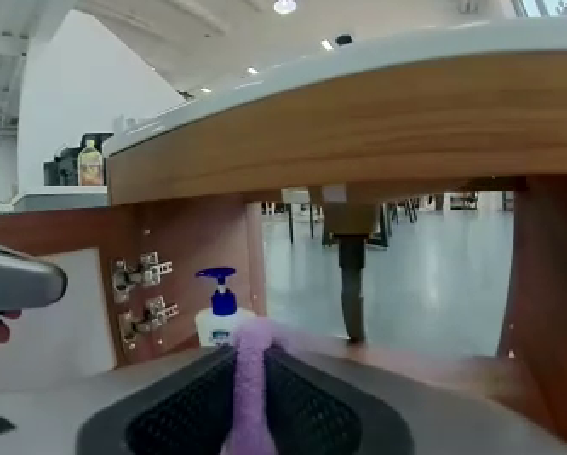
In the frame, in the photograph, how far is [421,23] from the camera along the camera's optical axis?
15.641 ft

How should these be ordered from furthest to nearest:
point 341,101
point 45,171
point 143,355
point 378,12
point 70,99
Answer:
point 378,12 → point 70,99 → point 45,171 → point 143,355 → point 341,101

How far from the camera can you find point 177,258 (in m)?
0.417

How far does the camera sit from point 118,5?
4.727 m

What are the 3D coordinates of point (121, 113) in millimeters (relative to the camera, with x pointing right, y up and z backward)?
(-2466, 1783, -3317)

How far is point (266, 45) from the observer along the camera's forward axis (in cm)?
695.0

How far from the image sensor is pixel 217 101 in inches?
8.34

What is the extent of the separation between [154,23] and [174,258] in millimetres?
8875

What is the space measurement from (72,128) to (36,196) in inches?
110.56

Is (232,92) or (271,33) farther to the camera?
(271,33)

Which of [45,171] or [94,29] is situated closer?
[45,171]

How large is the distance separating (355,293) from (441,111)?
0.924 ft

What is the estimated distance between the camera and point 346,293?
14.51 inches

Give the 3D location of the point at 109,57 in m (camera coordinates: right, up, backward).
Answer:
(-2.670, 2.713, -3.060)

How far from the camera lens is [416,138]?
0.145 meters

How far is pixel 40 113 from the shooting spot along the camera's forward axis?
6.582ft

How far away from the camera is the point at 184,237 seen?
0.434m

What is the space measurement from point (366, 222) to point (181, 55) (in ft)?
33.049

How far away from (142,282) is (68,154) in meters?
2.513

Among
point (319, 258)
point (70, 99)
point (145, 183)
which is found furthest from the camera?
point (70, 99)

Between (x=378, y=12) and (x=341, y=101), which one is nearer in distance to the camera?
(x=341, y=101)

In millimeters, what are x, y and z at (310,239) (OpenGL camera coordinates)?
(250, -109, -2347)

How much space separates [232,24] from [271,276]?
849.3 cm
